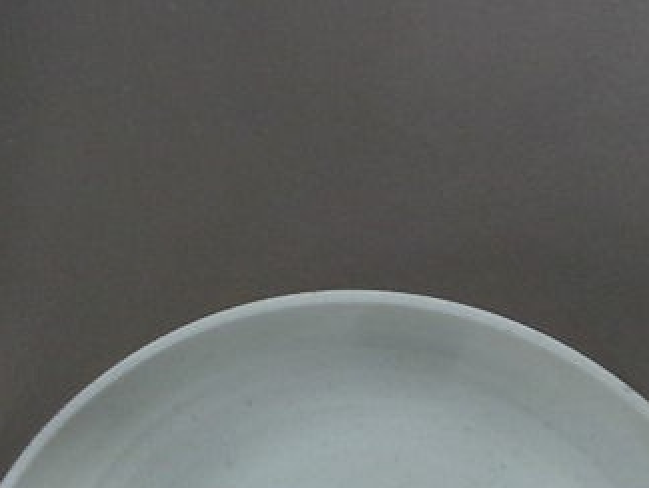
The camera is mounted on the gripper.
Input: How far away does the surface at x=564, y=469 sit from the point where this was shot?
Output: Around 21.2 centimetres.
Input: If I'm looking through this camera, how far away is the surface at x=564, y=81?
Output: 24.0 centimetres.
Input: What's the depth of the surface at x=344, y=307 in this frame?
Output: Somewhere near 20.9 centimetres.
